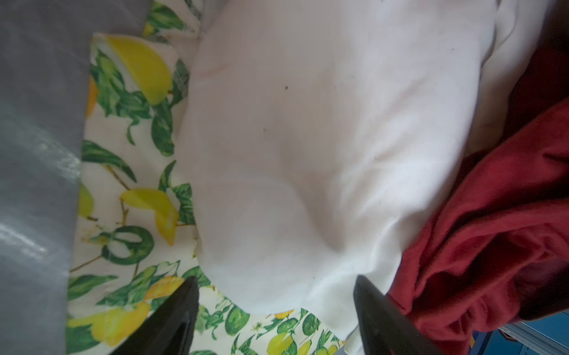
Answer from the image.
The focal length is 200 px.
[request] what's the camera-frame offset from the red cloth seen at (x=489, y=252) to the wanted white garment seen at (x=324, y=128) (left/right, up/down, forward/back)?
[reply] 11.7 cm left / 6.5 cm up / 4.6 cm back
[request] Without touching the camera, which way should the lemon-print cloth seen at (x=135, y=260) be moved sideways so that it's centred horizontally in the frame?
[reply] right
